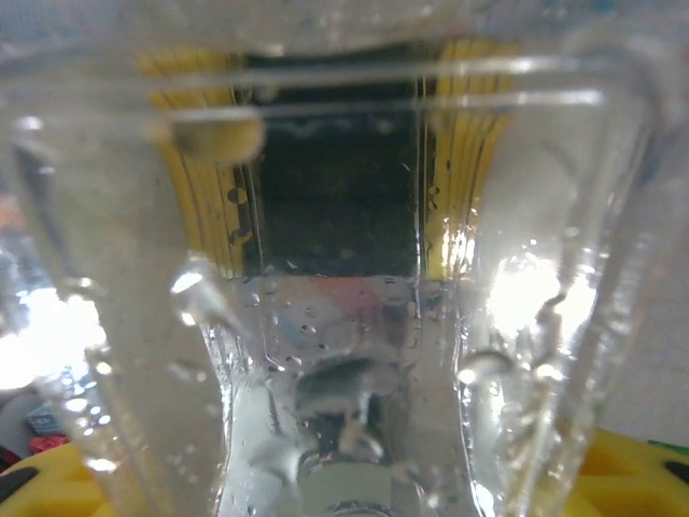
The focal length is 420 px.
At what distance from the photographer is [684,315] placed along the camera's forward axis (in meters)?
0.496

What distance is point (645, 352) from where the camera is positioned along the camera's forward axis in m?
0.484

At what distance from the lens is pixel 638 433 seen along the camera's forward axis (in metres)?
0.422

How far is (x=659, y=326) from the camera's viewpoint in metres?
0.501

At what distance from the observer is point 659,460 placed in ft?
0.209

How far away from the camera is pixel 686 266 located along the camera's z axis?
21.45 inches

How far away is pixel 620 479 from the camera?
0.062m

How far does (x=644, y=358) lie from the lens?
481mm

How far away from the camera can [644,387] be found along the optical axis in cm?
45.6
